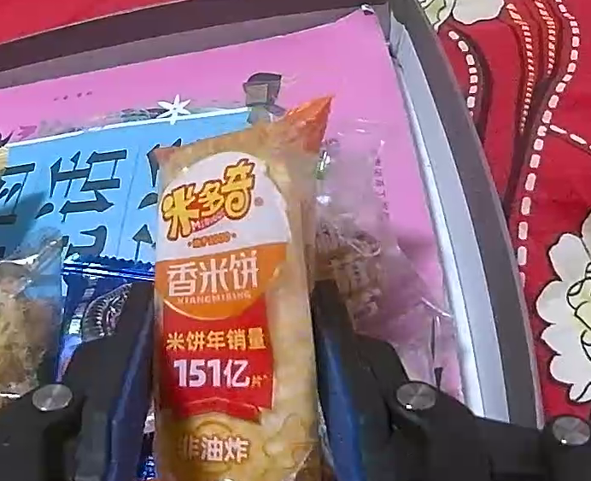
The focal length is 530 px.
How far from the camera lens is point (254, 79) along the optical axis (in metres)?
0.239

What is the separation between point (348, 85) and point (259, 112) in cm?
4.2

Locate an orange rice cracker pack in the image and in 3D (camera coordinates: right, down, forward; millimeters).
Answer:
(232, 317), at (-12, 15, 99)

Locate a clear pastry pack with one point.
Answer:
(6, 334)

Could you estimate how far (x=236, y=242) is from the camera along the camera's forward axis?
0.323 ft

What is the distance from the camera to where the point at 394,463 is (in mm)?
74

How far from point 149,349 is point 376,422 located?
0.155ft

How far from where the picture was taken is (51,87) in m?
0.260

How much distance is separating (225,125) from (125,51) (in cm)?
8.5

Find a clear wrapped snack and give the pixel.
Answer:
(365, 249)

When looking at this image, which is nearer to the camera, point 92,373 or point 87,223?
point 92,373

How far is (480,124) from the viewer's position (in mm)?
201

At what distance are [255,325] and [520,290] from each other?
0.075m

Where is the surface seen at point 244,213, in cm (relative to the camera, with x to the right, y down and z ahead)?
(-0.9, -0.5, 9.8)

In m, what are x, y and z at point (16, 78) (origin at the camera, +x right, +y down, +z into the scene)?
(-0.162, -0.091, 0.264)

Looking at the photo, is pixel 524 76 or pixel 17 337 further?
pixel 524 76

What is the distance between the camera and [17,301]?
138mm

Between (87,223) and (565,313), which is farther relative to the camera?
(87,223)

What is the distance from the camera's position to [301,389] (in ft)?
0.321

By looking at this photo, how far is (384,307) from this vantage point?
0.457 feet
